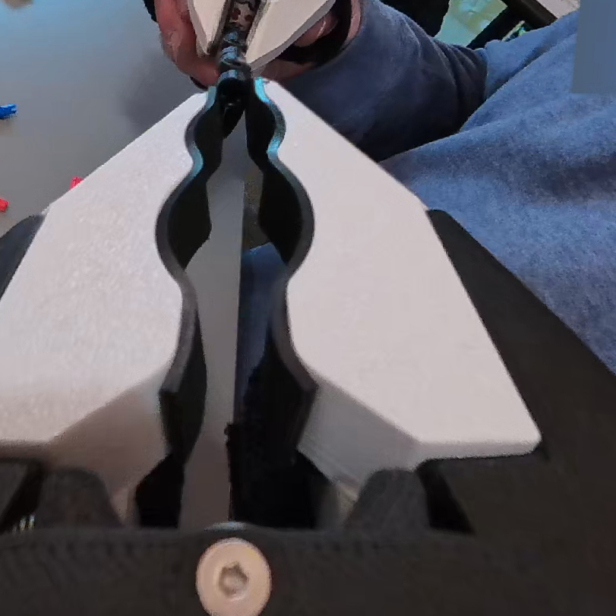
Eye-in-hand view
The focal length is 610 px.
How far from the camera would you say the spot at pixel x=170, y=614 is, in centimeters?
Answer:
5.4
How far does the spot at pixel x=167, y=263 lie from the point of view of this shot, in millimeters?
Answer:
86
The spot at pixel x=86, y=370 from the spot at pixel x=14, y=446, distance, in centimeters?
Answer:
1.1
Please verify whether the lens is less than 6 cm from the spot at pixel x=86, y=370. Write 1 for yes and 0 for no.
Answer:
0
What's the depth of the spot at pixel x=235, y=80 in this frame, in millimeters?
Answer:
132
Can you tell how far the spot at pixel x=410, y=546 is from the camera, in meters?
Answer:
0.059
